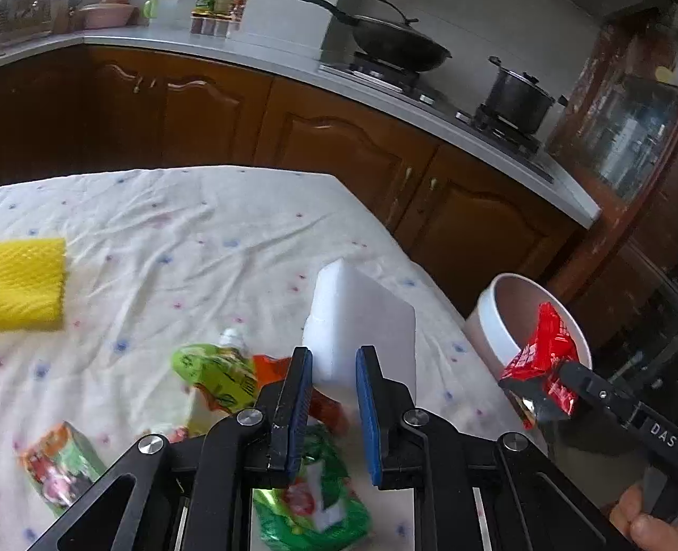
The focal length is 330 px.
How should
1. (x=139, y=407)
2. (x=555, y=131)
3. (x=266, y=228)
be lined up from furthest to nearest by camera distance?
(x=555, y=131) > (x=266, y=228) > (x=139, y=407)

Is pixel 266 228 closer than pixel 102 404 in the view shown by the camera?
No

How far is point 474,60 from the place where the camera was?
3.249ft

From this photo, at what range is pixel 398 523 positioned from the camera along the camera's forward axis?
0.181 metres

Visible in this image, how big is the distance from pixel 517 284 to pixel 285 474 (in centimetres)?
49.0

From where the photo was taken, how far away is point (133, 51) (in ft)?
2.449

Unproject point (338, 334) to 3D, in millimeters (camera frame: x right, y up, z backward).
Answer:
(0, -23, -127)

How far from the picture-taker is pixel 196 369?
0.595 feet

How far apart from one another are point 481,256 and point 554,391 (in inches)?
29.70

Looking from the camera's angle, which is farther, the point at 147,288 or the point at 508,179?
the point at 508,179

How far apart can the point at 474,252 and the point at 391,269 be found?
0.587 meters

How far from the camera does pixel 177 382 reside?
0.689 ft

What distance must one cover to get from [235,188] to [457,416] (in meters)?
0.370

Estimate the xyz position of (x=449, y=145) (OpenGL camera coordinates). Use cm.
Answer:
(27.0, 31.5, -72.6)

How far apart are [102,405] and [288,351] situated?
156mm

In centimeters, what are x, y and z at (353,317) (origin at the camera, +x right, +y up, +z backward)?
(0.6, -1.7, -13.7)

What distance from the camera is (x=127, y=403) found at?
0.182 metres

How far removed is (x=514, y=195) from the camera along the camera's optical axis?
74.6 cm

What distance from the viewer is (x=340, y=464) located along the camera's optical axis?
0.634ft

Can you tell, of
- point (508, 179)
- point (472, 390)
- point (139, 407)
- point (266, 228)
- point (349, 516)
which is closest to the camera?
point (349, 516)

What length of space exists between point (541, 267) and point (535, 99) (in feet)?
1.689

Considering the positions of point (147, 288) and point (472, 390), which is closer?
point (147, 288)

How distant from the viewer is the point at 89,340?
0.655 feet
